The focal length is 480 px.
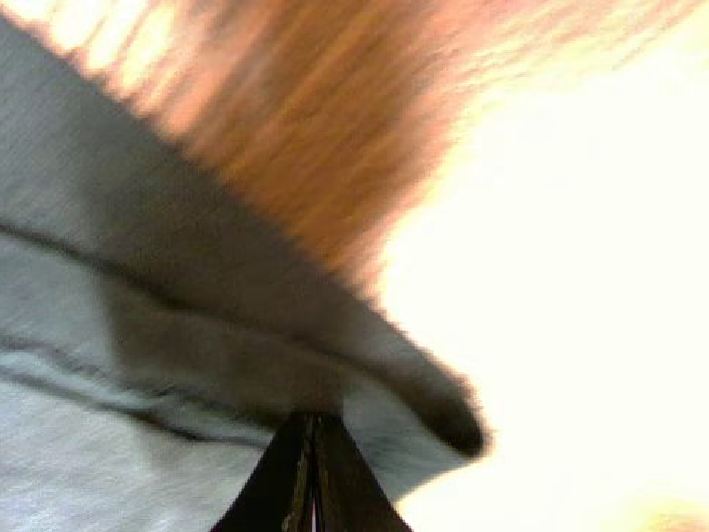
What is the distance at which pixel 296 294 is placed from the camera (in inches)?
3.27

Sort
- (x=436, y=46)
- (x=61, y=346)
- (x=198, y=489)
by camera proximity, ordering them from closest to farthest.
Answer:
(x=436, y=46), (x=61, y=346), (x=198, y=489)

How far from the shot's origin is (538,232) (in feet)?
0.26

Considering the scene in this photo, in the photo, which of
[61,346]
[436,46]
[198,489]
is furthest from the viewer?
[198,489]

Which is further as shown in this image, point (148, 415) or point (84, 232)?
point (148, 415)

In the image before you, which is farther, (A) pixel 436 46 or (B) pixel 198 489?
(B) pixel 198 489

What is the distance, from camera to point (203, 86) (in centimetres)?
6.4

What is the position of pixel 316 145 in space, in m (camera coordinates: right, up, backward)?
(-0.006, 0.018, -0.070)

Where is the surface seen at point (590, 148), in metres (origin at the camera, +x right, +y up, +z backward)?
(0.034, 0.017, -0.072)

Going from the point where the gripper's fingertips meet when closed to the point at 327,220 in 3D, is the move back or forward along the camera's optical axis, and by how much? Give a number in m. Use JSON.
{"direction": "back", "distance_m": 0.018}

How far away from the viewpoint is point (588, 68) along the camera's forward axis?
6.6cm

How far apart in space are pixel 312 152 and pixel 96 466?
0.278 ft

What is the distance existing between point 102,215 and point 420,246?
0.05m

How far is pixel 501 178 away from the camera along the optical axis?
0.07 metres

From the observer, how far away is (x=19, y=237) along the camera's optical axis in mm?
73

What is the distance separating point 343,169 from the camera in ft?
0.24

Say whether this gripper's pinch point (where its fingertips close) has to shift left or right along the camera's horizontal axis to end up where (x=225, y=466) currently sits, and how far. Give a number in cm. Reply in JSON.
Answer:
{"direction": "left", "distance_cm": 2.0}

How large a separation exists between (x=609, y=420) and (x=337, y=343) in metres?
0.06

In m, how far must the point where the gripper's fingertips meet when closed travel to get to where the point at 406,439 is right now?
0.02

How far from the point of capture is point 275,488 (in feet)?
0.20

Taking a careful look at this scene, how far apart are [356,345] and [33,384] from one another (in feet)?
0.21

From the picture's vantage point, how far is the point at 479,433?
0.343ft

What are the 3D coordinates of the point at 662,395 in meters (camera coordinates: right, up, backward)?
(0.061, -0.026, -0.101)

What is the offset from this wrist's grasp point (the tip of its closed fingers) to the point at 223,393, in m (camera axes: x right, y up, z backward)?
(-0.017, 0.009, 0.003)

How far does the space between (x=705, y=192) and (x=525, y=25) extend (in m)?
0.04
